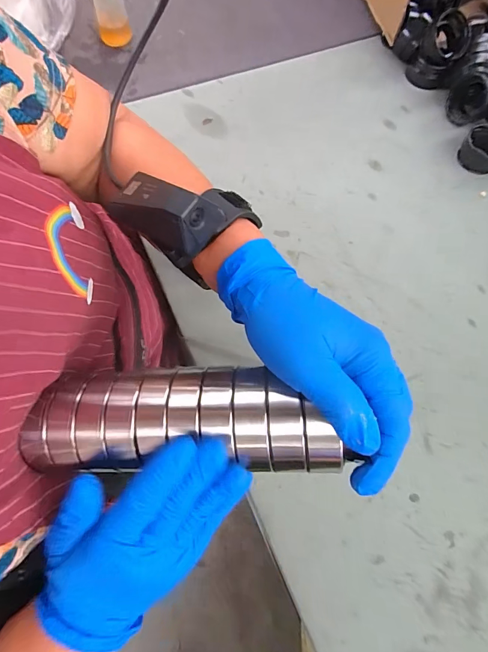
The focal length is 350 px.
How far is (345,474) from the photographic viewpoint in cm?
35.2

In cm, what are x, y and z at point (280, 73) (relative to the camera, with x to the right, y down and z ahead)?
(5.9, -41.3, 54.7)

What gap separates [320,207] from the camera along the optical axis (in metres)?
0.461

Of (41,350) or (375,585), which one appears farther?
(375,585)

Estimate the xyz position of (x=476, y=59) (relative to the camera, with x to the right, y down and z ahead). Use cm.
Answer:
(34.3, -39.5, 50.3)

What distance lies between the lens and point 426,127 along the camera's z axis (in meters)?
0.523

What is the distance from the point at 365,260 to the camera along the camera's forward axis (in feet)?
1.424

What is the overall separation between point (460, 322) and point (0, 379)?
0.454m

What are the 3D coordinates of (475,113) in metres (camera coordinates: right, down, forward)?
(0.347, -0.322, 0.518)

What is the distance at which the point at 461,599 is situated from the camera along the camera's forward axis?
330 millimetres

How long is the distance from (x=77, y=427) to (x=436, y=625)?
347 mm

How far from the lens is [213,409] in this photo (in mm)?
215

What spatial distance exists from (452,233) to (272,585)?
919mm

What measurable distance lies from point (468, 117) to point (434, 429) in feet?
1.545

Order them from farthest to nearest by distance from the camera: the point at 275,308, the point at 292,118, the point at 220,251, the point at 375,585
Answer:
the point at 292,118 > the point at 375,585 > the point at 220,251 > the point at 275,308

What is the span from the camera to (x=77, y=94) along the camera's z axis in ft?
0.717

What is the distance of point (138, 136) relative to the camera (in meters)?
0.258

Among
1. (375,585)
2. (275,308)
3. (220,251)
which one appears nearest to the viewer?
(275,308)

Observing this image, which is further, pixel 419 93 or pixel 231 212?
pixel 419 93

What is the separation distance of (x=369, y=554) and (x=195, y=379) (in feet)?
0.831

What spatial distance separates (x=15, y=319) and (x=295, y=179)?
0.405 meters

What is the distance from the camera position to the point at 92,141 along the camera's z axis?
0.239m
